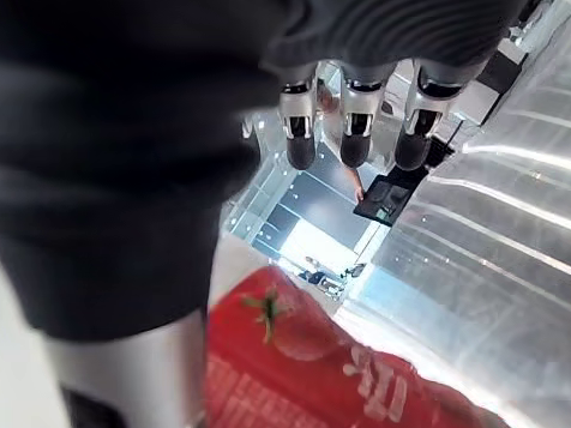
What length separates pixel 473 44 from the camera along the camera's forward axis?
0.08m

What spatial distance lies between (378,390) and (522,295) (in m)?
0.17

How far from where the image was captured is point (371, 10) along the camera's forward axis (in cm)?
7.0

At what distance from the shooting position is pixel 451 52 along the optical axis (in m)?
0.09

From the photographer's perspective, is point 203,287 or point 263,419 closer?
point 203,287

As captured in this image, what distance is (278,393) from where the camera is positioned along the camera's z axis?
0.317 ft

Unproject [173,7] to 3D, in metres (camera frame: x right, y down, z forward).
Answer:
(-0.013, -0.024, 0.046)

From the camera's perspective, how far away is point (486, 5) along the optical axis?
71 millimetres

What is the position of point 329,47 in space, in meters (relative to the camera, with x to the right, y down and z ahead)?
(0.009, -0.035, 0.080)

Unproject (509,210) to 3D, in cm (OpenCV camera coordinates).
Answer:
(16.5, -0.2, 26.6)

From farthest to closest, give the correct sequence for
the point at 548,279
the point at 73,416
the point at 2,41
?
1. the point at 548,279
2. the point at 73,416
3. the point at 2,41

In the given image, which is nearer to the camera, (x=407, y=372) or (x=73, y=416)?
(x=73, y=416)

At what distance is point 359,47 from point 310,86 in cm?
8.2

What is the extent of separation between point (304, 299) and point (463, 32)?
8.4 cm

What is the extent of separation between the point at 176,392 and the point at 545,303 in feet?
0.72

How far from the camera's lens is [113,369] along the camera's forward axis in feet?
0.21

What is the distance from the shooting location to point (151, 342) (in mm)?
64

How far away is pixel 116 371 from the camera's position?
0.06 meters

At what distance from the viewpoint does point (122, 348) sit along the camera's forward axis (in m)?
0.06

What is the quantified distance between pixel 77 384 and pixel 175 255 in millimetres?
31

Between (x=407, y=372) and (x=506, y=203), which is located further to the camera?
(x=506, y=203)

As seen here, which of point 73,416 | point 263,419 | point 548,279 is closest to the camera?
point 73,416

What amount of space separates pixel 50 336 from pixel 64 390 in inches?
0.52
